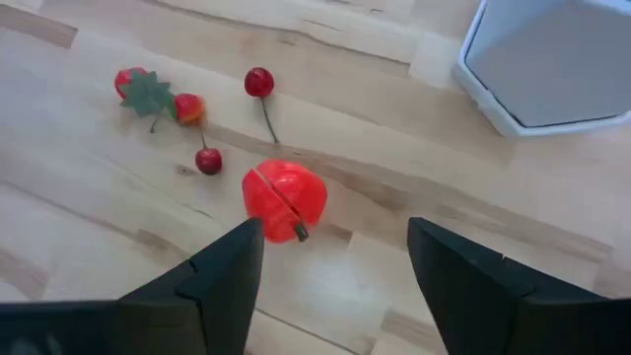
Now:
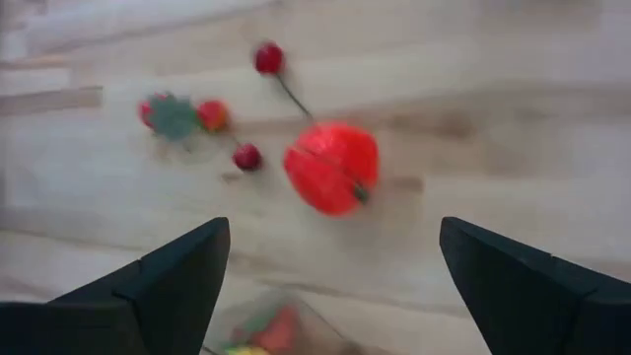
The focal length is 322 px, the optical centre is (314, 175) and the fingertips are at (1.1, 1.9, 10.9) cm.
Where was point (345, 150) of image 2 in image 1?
[300, 191]
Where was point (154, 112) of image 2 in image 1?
[131, 85]
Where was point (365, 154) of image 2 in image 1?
[315, 200]
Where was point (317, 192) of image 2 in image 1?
[265, 218]
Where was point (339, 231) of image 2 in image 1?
[270, 254]
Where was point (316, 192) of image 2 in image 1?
[264, 218]
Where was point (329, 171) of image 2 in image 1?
[281, 204]
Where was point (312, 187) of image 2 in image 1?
[261, 212]
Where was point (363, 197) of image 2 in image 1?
[302, 236]
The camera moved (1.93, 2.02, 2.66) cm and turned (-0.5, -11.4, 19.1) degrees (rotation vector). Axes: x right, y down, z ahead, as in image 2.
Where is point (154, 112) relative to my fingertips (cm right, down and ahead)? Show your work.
Match in image 1: (131, 85)
Lens distortion: small
With the camera's turn undone = (131, 85) rotated by (0.5, 11.4, -19.1) degrees = (190, 139)
Disparity in x = 190 - 154 = 36 px
Pixels from centre = 190 - 314 = -124 px
Depth = (focal length * move right - pixels from centre * move ahead) / disparity = (322 * 1.93 - (-124) * 2.66) / 36 = (621.46 - (-329.84)) / 36 = 951.3 / 36 = 26.4 cm
Right of the camera = (x - centre x) * depth / focal length = (154 - 314) * 26.4 / 322 = -13.1 cm
Down from the camera = (y - centre y) * depth / focal length = (112 - 175) * 26.4 / 322 = -5.2 cm
From the fingertips = (right, down, depth) - fingertips = (-13.1, -5.2, 26.4) - (1.1, 1.9, 10.9) = (-14.2, -7.1, 15.5) cm
Would closing now pinch that exact spot? no
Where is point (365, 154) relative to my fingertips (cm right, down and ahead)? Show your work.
Match in image 1: (315, 200)
Lens distortion: small
With the camera's turn undone = (315, 200) rotated by (0.5, 11.4, -19.1) degrees = (387, 185)
Disparity in y = 185 - 154 = 31 px
Pixels from centre = 185 - 175 = 10 px
Depth = (focal length * move down - pixels from centre * move ahead) / disparity = (322 * 2.02 - 10 * 2.66) / 31 = (650.44 - 26.6) / 31 = 623.84 / 31 = 20.1 cm
Right of the camera = (x - centre x) * depth / focal length = (365 - 314) * 20.1 / 322 = 3.2 cm
Down from the camera = (y - centre y) * depth / focal length = (154 - 175) * 20.1 / 322 = -1.3 cm
From the fingertips = (right, down, depth) - fingertips = (3.2, -1.3, 20.1) - (1.1, 1.9, 10.9) = (2.1, -3.2, 9.2) cm
Would closing now pinch that exact spot? no
